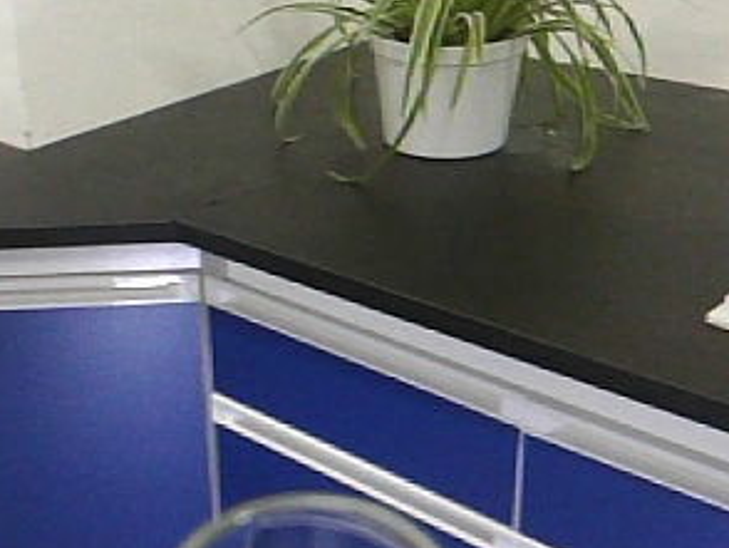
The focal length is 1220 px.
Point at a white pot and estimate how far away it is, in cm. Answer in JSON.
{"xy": [462, 122], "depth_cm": 131.8}
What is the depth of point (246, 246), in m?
1.16
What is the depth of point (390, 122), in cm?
136.5
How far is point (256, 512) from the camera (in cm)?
10.7
